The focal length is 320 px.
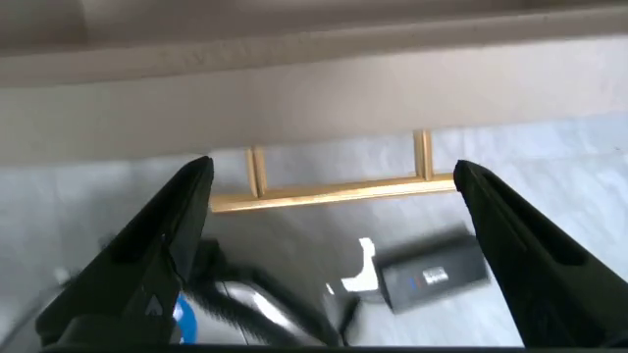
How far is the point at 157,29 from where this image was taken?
24.2cm

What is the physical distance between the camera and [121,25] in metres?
0.241

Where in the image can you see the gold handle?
(334,191)
